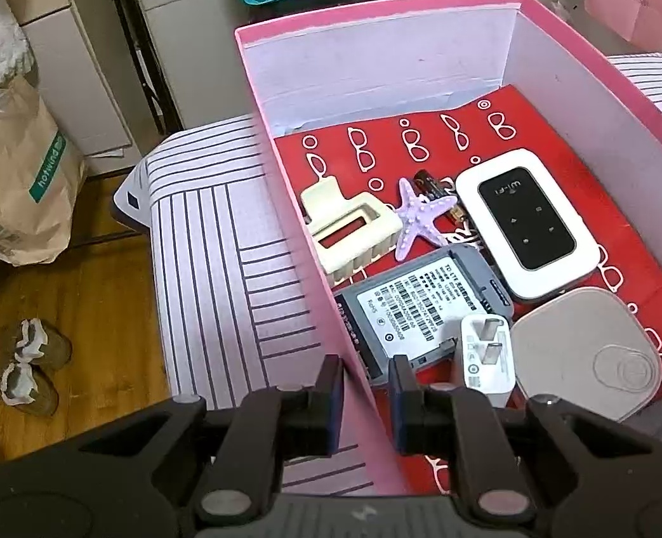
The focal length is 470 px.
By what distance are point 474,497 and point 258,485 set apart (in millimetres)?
32

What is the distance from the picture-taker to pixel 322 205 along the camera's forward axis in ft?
0.902

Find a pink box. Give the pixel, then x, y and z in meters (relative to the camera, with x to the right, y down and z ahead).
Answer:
[597,73], at (0.166, -0.123, 0.246)

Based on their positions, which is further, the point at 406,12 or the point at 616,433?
the point at 406,12

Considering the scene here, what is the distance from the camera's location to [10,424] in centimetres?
91.9

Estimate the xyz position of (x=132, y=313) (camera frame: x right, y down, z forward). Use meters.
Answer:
(-0.473, 0.106, 1.059)

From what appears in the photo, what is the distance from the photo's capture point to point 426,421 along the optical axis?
10.1 centimetres

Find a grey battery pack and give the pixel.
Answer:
(419,311)

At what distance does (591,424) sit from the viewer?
7.4 centimetres

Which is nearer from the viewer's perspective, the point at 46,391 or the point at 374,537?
the point at 374,537

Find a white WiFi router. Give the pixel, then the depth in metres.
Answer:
(527, 223), 0.267 metres

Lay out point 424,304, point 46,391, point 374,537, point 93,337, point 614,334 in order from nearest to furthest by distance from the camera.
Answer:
point 374,537
point 614,334
point 424,304
point 46,391
point 93,337

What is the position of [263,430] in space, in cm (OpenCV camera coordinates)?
(-1.3, 2.9, 8.2)

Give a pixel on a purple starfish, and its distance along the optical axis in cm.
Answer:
[423,216], 28.3 cm

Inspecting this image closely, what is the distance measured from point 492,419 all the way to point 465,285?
0.185m

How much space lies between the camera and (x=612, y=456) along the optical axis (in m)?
0.067

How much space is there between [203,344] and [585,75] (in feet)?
0.960

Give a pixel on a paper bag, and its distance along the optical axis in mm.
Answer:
(16,181), 811 mm

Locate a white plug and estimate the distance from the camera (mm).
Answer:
[486,362], 200 mm

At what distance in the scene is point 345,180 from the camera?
307 mm

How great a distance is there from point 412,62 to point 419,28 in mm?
27

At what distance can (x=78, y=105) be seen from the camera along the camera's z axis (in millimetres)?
1060

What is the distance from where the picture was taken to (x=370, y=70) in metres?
0.307
